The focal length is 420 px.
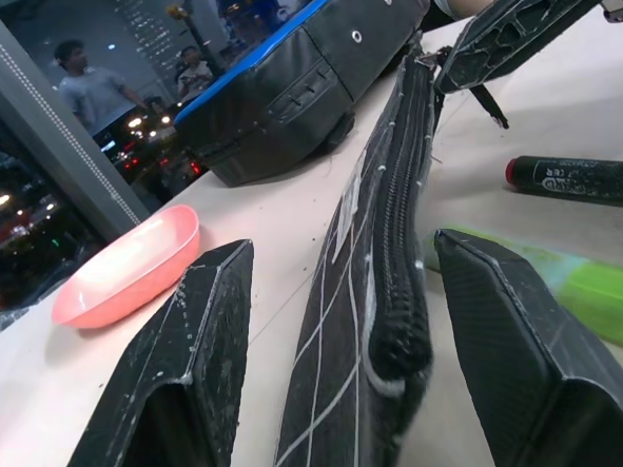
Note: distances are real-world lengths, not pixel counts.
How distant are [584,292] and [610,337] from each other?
1.6cm

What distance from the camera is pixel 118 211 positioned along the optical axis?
29.89 inches

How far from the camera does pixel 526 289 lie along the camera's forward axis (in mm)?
70

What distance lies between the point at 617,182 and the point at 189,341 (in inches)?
7.91

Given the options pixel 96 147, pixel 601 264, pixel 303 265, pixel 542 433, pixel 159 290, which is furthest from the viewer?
pixel 96 147

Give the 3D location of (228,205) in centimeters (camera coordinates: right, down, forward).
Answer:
(-9.4, -3.2, 47.2)

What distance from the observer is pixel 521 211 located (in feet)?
0.719

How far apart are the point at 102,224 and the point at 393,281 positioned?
2.678 feet

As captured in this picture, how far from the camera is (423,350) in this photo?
0.214ft

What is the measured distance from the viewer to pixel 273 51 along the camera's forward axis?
373mm

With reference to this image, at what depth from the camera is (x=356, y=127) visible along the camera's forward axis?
1.513 feet

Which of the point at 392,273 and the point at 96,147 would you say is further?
the point at 96,147

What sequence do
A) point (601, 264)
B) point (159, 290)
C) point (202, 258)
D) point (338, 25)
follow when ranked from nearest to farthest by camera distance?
point (202, 258) → point (601, 264) → point (159, 290) → point (338, 25)

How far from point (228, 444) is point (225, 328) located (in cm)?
2.0

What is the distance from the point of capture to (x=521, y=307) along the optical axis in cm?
6.6

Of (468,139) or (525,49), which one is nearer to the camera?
(525,49)

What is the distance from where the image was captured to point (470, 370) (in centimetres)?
8.2

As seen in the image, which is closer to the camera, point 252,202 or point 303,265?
point 303,265

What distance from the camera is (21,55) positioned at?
2.179 ft

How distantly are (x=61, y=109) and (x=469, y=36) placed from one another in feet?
2.359

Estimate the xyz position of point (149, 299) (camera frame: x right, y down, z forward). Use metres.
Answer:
(-0.134, 0.055, 0.344)

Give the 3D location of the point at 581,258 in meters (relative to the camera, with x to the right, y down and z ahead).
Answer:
(0.103, 0.010, 0.159)

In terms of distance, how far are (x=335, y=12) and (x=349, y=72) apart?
63 millimetres
